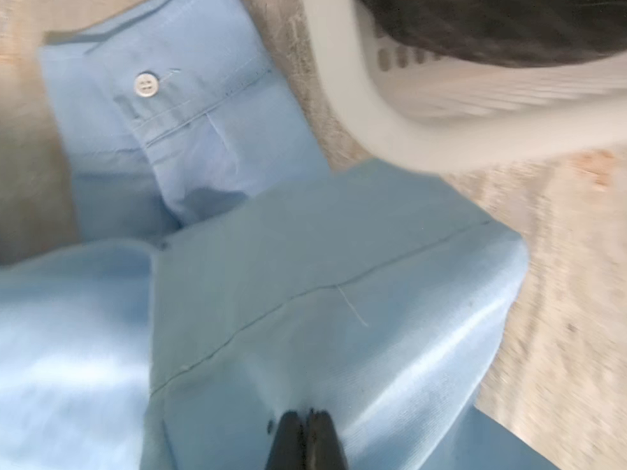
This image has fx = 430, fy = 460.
### Compute the norm of the vector from the spot at pixel (148, 64) to the spot at pixel (624, 421). In inches, please. No need to be exact.
About 13 inches

### Report the point-to-point distance between the buttoned cuff located at (177, 98) and the spot at pixel (7, 11). In inches, please. No need to be exact.
About 4 inches

### What's farther from the viewpoint: the spot at pixel (624, 421) or the spot at pixel (7, 11)?
The spot at pixel (624, 421)

### Range to the spot at pixel (529, 128) in inches? No need to be exact.
About 5 inches

